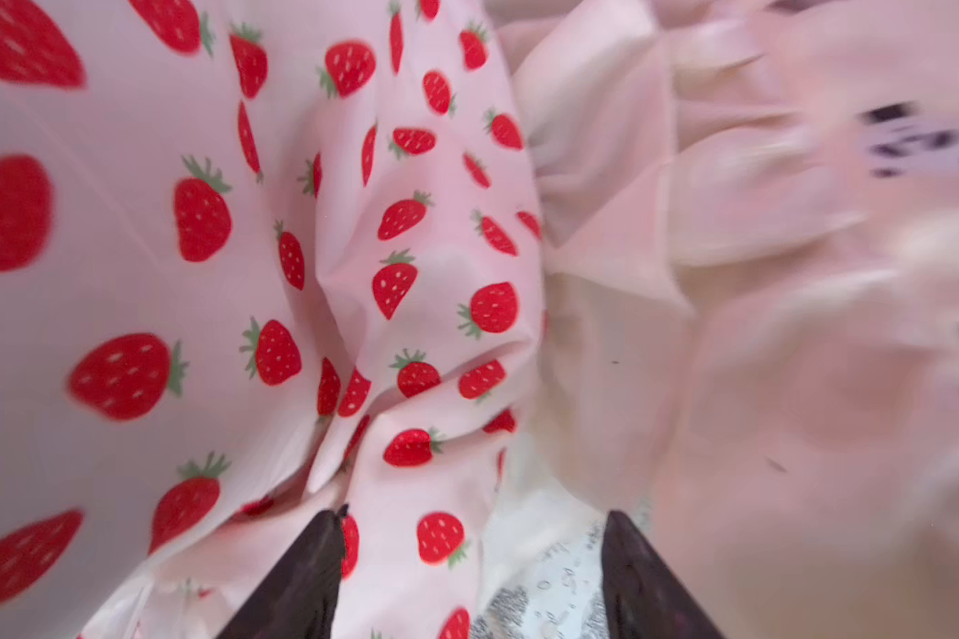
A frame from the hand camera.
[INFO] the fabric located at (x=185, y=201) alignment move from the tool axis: 6 cm left, then 6 cm up
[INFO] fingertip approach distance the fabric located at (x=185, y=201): 3 cm
